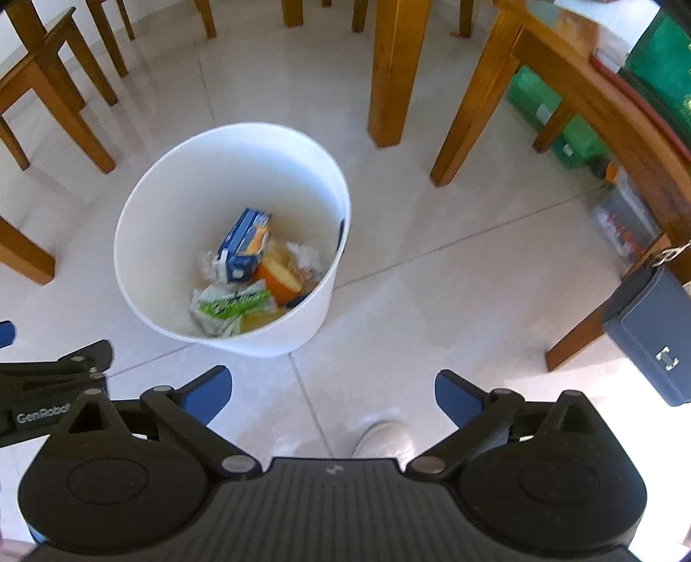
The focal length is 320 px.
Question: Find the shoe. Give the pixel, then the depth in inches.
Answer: (380,436), 17.2 inches

